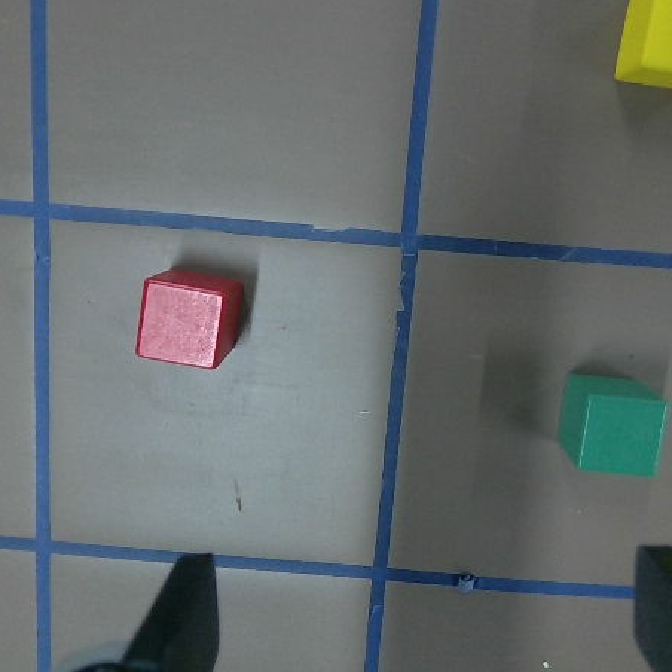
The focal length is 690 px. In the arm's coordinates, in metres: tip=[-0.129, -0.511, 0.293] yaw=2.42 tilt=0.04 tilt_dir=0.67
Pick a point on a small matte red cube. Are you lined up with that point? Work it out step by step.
Small matte red cube: at (189, 321)
Going straight down, the gripper lands at: (391, 336)
Error right in the picture: about -0.121 m
Error up in the picture: about 0.020 m
Picture right, in the arm's axes = (cos(yaw), sin(yaw)) = (cos(2.42), sin(2.42)) = (-0.751, 0.661)
Picture up, in the arm's axes = (-sin(yaw), cos(yaw)) = (-0.661, -0.751)
Move = error right * picture right + error up * picture up = -0.121 * (-0.751, 0.661) + 0.020 * (-0.661, -0.751) = (0.078, -0.095) m
Goal = tip + move = (-0.129, -0.511) + (0.078, -0.095) = (-0.051, -0.606) m
Length of the move = sqrt(0.078^2 + (-0.095)^2) = 0.123 m
Lined up (within 0.02 m)? 0.123 >= 0.02, so no
